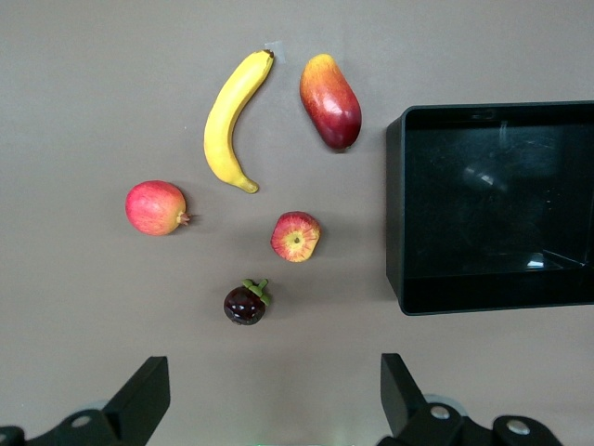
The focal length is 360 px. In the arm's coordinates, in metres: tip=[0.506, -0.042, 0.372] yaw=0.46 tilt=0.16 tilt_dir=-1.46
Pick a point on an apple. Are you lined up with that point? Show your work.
Apple: pixel (295, 234)
Spot straight below the gripper: (305, 213)
Error right in the picture ≈ -0.013 m
Error up in the picture ≈ -0.024 m
Picture right, in the arm's axes = (cos(yaw), sin(yaw)) = (cos(0.46), sin(0.46)) = (0.896, 0.444)
Picture up, in the arm's axes = (-sin(yaw), cos(yaw)) = (-0.444, 0.896)
Move = error right × picture right + error up × picture up = -0.013 × (0.896, 0.444) + (-0.024) × (-0.444, 0.896) = (-0.001, -0.027) m
Target = tip + move = (0.506, -0.042) + (-0.001, -0.027) = (0.505, -0.069) m
Distance to move = √((-0.001)² + (-0.027)²) = 0.027 m
Lined up (within 0.02 m)? 0.027 ≥ 0.02, so no
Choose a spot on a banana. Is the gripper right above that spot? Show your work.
Banana: pixel (248, 76)
Spot straight below the gripper: (305, 213)
Error right in the picture ≈ -0.072 m
Error up in the picture ≈ 0.180 m
Picture right, in the arm's axes = (cos(yaw), sin(yaw)) = (cos(0.46), sin(0.46)) = (0.896, 0.444)
Picture up, in the arm's axes = (-sin(yaw), cos(yaw)) = (-0.444, 0.896)
Move = error right × picture right + error up × picture up = -0.072 × (0.896, 0.444) + 0.180 × (-0.444, 0.896) = (-0.144, 0.129) m
Target = tip + move = (0.506, -0.042) + (-0.144, 0.129) = (0.362, 0.087) m
Distance to move = √((-0.144)² + 0.129²) = 0.193 m
Lined up (within 0.02 m)? 0.193 ≥ 0.02, so no
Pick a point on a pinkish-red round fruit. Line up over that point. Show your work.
Pinkish-red round fruit: pixel (155, 203)
Spot straight below the gripper: (305, 213)
Error right in the picture ≈ -0.196 m
Error up in the picture ≈ 0.020 m
Picture right, in the arm's axes = (cos(yaw), sin(yaw)) = (cos(0.46), sin(0.46)) = (0.896, 0.444)
Picture up, in the arm's axes = (-sin(yaw), cos(yaw)) = (-0.444, 0.896)
Move = error right × picture right + error up × picture up = -0.196 × (0.896, 0.444) + 0.020 × (-0.444, 0.896) = (-0.184, -0.069) m
Target = tip + move = (0.506, -0.042) + (-0.184, -0.069) = (0.322, -0.111) m
Distance to move = √((-0.184)² + (-0.069)²) = 0.197 m
Lined up already (within 0.02 m)? 0.197 ≥ 0.02, so no
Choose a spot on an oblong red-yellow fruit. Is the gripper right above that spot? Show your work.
Oblong red-yellow fruit: pixel (329, 99)
Spot straight below the gripper: (305, 213)
Error right in the picture ≈ 0.031 m
Error up in the picture ≈ 0.146 m
Picture right, in the arm's axes = (cos(yaw), sin(yaw)) = (cos(0.46), sin(0.46)) = (0.896, 0.444)
Picture up, in the arm's axes = (-sin(yaw), cos(yaw)) = (-0.444, 0.896)
Move = error right × picture right + error up × picture up = 0.031 × (0.896, 0.444) + 0.146 × (-0.444, 0.896) = (-0.037, 0.145) m
Target = tip + move = (0.506, -0.042) + (-0.037, 0.145) = (0.469, 0.103) m
Distance to move = √((-0.037)² + 0.145²) = 0.150 m
Lined up (within 0.02 m)? 0.150 ≥ 0.02, so no
